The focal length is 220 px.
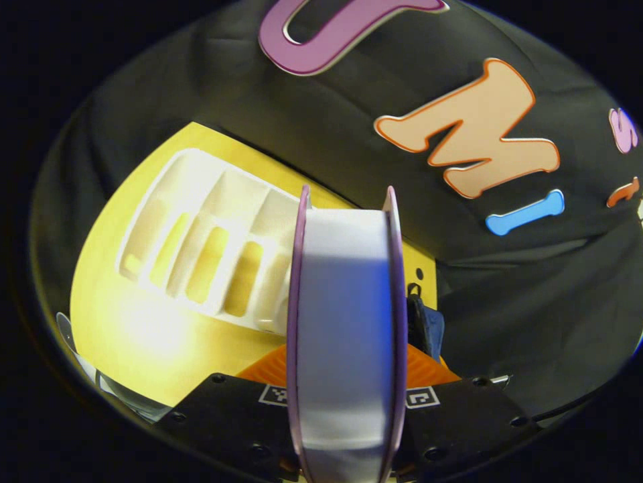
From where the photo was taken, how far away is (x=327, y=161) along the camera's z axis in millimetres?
460

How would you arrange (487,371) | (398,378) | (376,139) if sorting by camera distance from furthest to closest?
(487,371), (376,139), (398,378)

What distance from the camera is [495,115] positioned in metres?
0.20

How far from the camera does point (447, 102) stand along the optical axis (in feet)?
0.72

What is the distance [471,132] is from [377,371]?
0.40 meters

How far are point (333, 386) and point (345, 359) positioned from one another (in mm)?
15

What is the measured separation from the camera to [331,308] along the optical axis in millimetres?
84

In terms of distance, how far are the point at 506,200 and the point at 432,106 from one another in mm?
348

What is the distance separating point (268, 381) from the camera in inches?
3.07

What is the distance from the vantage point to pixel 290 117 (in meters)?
0.36

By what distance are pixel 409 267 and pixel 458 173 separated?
0.49 metres

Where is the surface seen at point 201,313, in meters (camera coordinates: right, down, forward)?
(-0.255, 0.164, 0.372)

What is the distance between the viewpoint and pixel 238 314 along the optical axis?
416 mm

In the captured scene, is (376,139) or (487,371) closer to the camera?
(376,139)

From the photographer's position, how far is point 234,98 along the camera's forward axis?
1.050 ft

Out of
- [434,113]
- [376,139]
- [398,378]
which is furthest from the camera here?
[376,139]

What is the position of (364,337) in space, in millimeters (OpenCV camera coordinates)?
(16, 44, 78)

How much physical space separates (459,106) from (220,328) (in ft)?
2.09

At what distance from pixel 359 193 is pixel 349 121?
0.796ft

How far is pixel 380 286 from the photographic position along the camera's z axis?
8.6 cm

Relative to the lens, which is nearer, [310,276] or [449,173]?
[310,276]

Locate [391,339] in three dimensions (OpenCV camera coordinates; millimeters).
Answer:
(27, 46, 75)

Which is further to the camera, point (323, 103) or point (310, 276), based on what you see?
point (323, 103)
